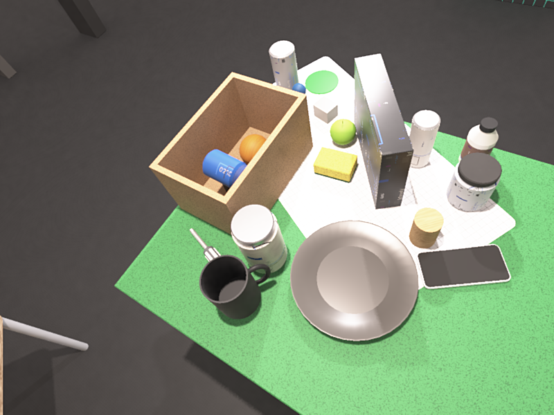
need distance pixel (478, 317) to pixel (358, 289)
(A) 0.214 m (B) 0.447 m (C) 0.102 m

(A) 0.214 m

I need the actual distance from the mug at (229, 283) to the can at (284, 64), not the on-screen one.
(A) 0.365 m (B) 0.571 m

(B) 0.571 m

Could you estimate how far the plate at (354, 280) is from the camera?
(A) 0.474 m (B) 1.120 m (C) 0.728 m

(C) 0.728 m

From this vantage point, how far off is the mug at (229, 283)?
(A) 0.770 m (B) 0.525 m (C) 0.358 m

(A) 0.770 m

closer to camera: the jar at (259, 237) or pixel (280, 185)?
(A) the jar at (259, 237) (B) pixel (280, 185)

(A) the jar at (259, 237)

Is it the can at (284, 64) or pixel (239, 287) that's farther from the camera?
(A) pixel (239, 287) (B) the can at (284, 64)

(B) the can at (284, 64)

Estimate the camera's range to pixel (488, 390).
(A) 0.058 m (B) 0.126 m (C) 0.603 m (D) 0.276 m

(C) 0.603 m

